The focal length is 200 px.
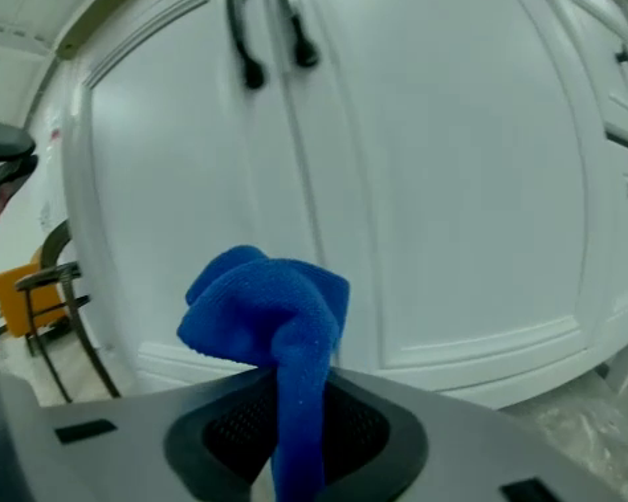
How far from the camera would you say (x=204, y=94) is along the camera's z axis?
123 mm

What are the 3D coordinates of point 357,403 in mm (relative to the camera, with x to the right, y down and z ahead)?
(17, 55, 61)

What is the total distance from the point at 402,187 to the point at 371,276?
0.199 feet

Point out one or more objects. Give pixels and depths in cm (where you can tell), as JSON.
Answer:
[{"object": "blue cloth", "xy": [268, 311], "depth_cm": 7.8}, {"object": "handles", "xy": [302, 41]}, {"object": "cabinet doors", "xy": [435, 159], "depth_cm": 11.3}]

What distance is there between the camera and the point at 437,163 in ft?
0.370

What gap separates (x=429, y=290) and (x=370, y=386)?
87mm

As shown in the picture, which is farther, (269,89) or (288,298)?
(269,89)

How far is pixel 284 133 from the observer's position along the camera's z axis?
0.121 meters

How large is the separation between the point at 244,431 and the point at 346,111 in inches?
6.81

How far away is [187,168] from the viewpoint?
13.7 centimetres

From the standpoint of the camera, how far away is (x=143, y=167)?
0.143 meters

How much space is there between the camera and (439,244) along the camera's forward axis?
0.400 ft

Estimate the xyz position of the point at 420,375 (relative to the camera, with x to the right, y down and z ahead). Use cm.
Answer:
(9.0, 10.1, 13.7)

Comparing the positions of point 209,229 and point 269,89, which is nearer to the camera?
point 269,89

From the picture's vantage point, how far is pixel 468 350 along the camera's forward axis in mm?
129

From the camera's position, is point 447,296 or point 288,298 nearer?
point 288,298

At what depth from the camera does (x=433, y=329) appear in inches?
5.22

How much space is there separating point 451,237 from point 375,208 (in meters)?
0.055
